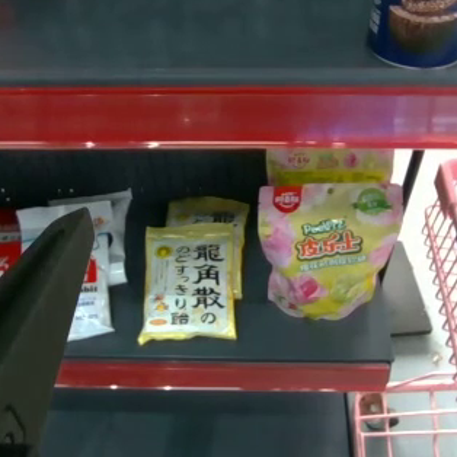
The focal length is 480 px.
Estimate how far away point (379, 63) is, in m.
0.30
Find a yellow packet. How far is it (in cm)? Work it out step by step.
Location: (188, 251)
Edges: (146, 284), (231, 283)
Span in pixels = sqrt((231 - 146)^2 + (284 - 283)^2) = 85 px
Actual span: about 12.2 cm
Distance = focal length * actual span / span in pixels = 480 * 12.2 / 85 = 68.9 cm
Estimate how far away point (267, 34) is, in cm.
33.6
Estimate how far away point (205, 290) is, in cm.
69.0
